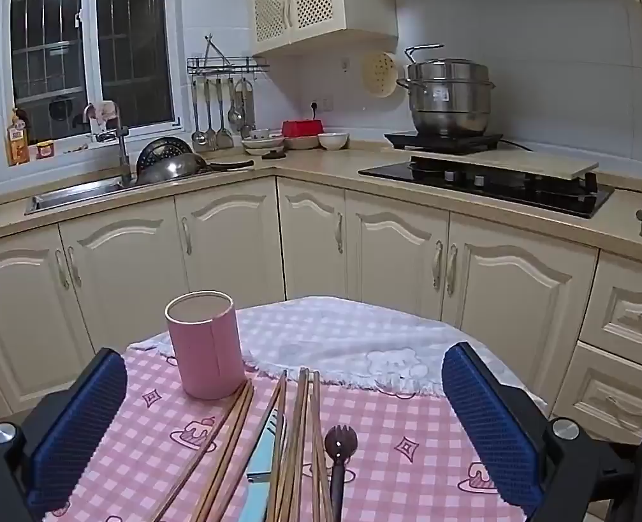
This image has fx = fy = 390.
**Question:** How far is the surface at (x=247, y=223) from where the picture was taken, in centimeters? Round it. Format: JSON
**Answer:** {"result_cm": 154}

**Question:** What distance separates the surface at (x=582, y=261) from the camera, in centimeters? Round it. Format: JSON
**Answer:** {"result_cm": 71}

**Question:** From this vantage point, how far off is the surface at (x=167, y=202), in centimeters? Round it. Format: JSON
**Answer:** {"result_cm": 131}

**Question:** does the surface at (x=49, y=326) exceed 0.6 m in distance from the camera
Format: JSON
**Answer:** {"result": true}

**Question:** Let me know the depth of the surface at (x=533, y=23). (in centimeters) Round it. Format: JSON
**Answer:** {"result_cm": 106}

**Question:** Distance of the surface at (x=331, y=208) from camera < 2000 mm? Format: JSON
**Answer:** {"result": true}

